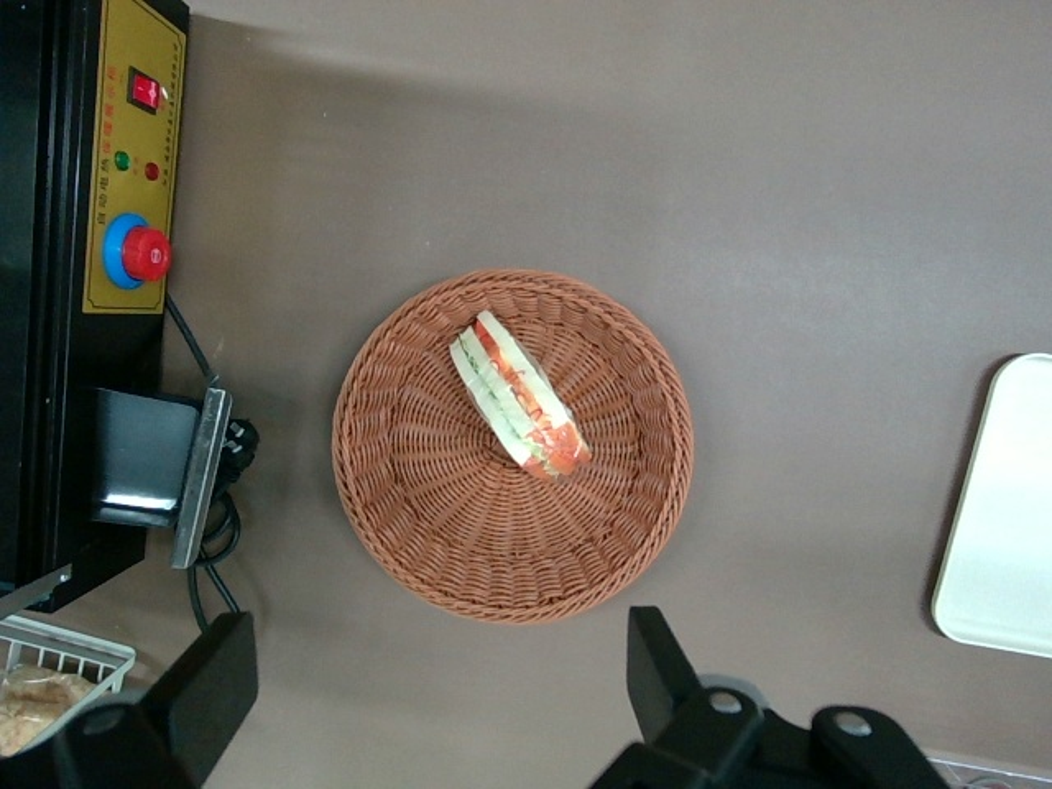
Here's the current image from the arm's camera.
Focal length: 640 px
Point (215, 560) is 18 mm above the table.
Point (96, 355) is 92 mm above the table.
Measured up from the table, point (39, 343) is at 136 mm.
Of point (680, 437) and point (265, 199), point (265, 199) is lower.
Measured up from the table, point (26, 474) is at 138 mm.
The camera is 561 mm above the table.
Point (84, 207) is 122 mm above the table.
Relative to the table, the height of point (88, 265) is 112 mm.
